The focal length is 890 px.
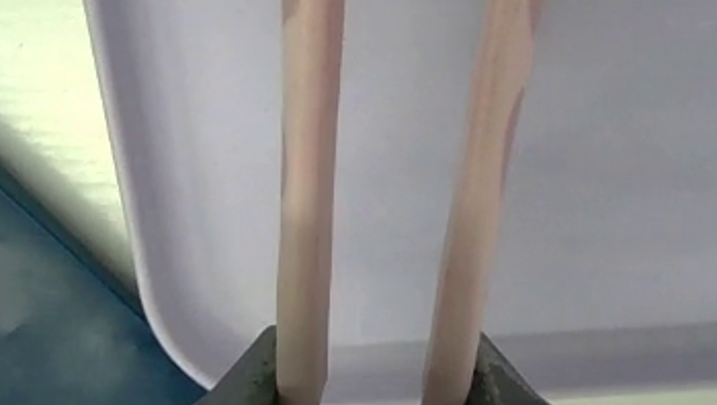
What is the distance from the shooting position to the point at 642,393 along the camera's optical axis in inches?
8.63

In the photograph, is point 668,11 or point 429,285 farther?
point 429,285

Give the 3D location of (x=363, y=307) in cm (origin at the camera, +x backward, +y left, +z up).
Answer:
(-20.9, -0.1, -2.5)

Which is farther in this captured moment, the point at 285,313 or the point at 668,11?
the point at 668,11

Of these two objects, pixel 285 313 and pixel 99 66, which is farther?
pixel 99 66

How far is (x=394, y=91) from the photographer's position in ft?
0.62

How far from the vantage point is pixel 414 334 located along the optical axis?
21.2 centimetres

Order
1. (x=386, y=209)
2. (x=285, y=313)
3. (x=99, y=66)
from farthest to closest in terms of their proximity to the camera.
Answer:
(x=386, y=209), (x=99, y=66), (x=285, y=313)

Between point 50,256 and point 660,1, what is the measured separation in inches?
5.71

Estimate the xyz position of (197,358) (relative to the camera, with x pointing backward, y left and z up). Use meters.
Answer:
(-0.206, 0.037, -0.037)

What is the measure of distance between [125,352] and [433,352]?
11.9 cm

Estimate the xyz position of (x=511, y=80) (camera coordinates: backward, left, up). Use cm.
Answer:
(-10.0, -1.7, 1.4)

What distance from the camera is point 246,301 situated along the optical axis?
0.681ft

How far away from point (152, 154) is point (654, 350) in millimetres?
127

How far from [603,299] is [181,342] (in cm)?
9.9

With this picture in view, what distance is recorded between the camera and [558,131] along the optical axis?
19.2cm

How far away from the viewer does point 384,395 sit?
21.6 cm

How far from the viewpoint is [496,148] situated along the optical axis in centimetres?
10.4

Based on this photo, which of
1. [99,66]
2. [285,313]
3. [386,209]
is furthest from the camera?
[386,209]

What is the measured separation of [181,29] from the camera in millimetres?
185

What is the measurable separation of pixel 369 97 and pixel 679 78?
66 mm

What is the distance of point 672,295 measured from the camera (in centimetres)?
20.7

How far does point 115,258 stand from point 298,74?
0.12 metres
